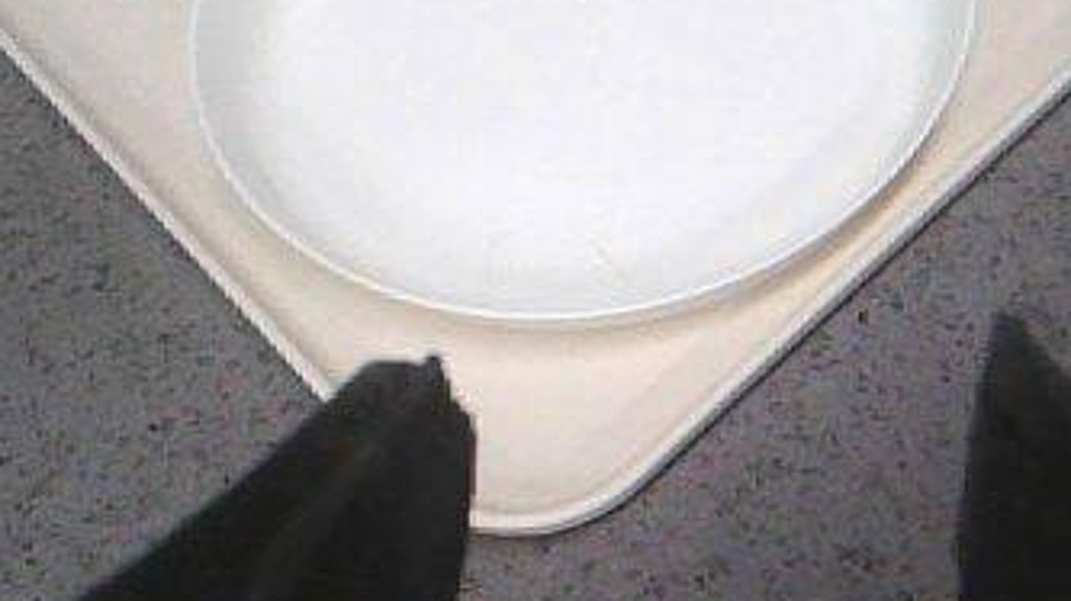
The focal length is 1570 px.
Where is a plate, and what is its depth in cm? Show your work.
Position in the image: (590, 14)
Endpoints: (194, 20), (972, 20)
Apparent span = 972 − 194 = 778 px
Physical span ≈ 18.1 cm
Distance from the camera = focal length × physical span ÷ apparent span = 1570 × 18.1 ÷ 778 = 36.5 cm
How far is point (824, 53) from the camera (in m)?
0.372
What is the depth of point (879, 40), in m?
0.371
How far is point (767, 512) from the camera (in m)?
0.312
